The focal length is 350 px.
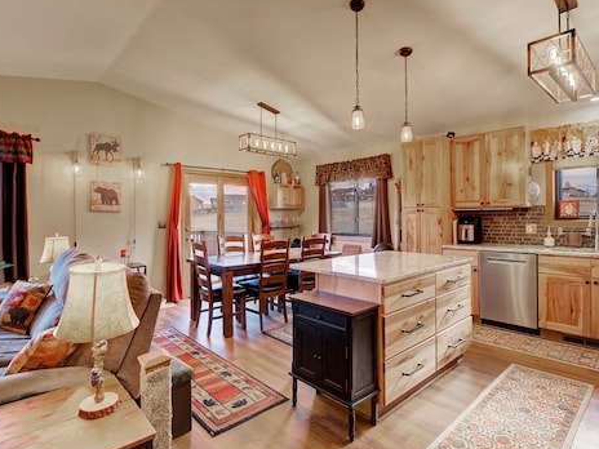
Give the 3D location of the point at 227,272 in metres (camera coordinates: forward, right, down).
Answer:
(3.71, -0.77, 0.53)

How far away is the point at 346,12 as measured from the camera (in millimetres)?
2908

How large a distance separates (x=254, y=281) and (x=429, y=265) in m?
2.21

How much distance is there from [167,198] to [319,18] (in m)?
3.51

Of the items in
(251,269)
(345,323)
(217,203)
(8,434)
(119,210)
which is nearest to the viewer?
(8,434)

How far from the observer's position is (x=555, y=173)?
415 centimetres

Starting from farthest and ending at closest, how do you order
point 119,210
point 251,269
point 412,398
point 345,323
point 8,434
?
point 119,210 → point 251,269 → point 412,398 → point 345,323 → point 8,434

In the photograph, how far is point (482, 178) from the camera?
4.35m

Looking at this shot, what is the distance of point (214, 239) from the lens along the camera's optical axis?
5.08m

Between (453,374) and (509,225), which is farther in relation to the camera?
(509,225)

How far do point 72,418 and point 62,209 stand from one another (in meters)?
4.03

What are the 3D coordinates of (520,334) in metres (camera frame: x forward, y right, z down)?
(3.80, 2.38, 1.20)

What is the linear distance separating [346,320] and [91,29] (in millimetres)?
3469

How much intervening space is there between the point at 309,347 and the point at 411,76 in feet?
9.69

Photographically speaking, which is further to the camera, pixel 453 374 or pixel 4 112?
pixel 4 112

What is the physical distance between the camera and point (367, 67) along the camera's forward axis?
3660mm

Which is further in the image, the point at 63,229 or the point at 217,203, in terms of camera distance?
the point at 217,203

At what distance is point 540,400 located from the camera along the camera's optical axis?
247 cm

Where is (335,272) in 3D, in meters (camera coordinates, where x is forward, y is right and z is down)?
(2.40, 0.24, 0.34)

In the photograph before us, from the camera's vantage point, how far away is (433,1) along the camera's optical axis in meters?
2.68

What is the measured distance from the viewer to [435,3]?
8.82 feet

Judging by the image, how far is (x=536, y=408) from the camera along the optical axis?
2.37 metres

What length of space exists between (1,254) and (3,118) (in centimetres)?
159
